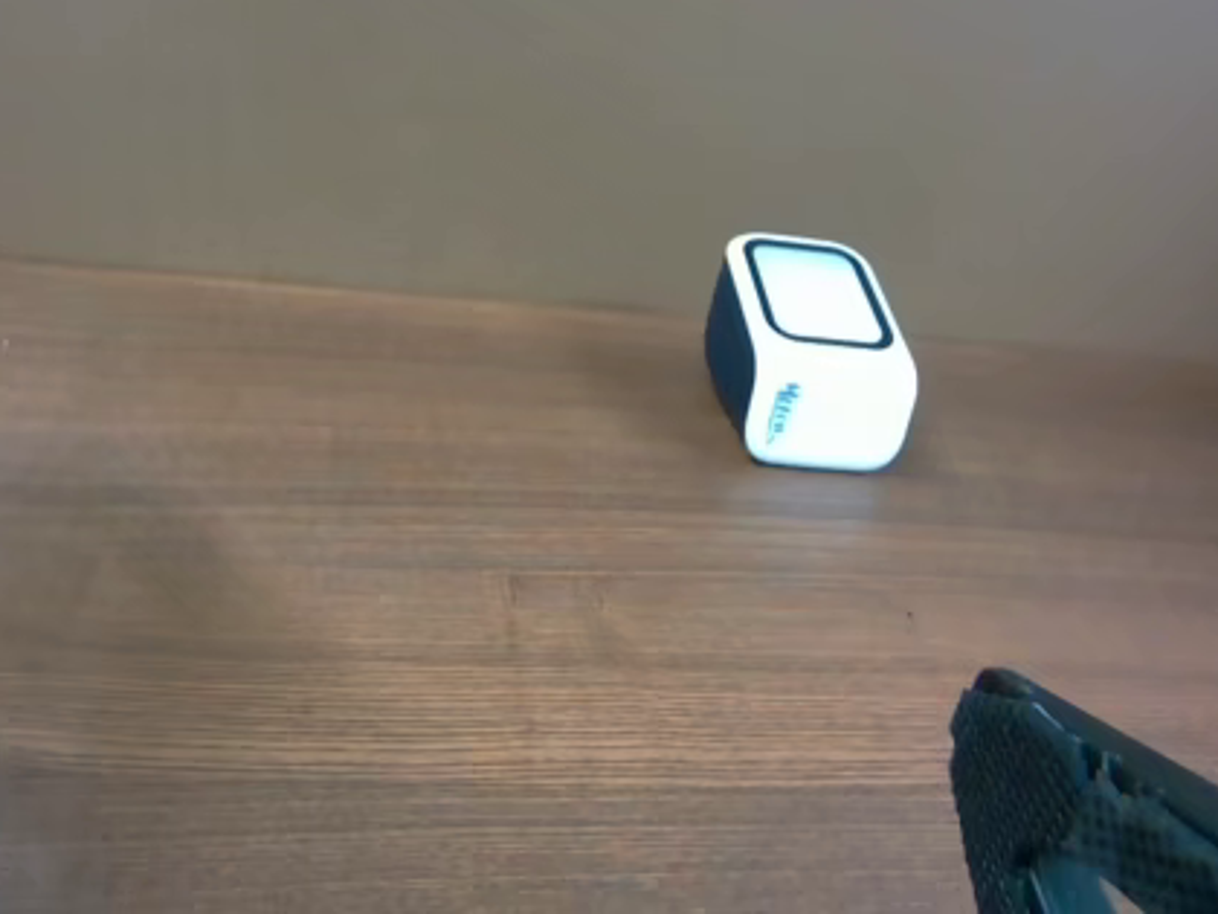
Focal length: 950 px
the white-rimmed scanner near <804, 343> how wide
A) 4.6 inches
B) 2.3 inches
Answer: A
